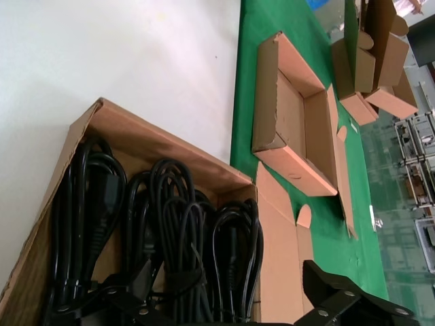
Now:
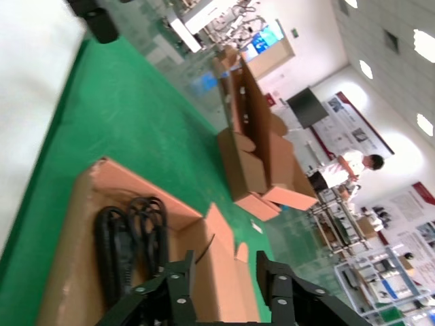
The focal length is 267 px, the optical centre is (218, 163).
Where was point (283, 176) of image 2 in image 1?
[389, 82]
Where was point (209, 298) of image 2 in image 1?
[326, 132]
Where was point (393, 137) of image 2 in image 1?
out of view
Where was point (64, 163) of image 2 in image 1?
[251, 33]
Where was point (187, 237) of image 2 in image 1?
[312, 100]
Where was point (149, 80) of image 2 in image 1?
out of view
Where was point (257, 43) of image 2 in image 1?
out of view
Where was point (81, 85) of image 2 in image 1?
out of view
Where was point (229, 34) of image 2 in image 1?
out of view
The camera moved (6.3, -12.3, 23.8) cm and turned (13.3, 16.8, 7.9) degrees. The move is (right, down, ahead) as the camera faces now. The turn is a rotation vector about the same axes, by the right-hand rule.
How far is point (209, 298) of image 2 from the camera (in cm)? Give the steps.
In image 1: (326, 132)
Lens distortion: small
Without the rotation = (326, 132) rotated by (-13.3, -16.8, -7.9) degrees = (241, 186)
Shift in y = 186 - 298 = -112 px
Pixels from centre = 186 - 163 = 23 px
Depth = (focal length · move down - pixels from centre · move ahead) / shift = (267 · (-12.3) - 23 · 23.8) / (-112) = (-3284.1 - 547.4) / (-112) = -3831.5 / (-112) = 34.2 cm
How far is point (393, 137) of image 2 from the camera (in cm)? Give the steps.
In image 1: out of view, so can't triangulate
Depth ≈ 486.9 cm
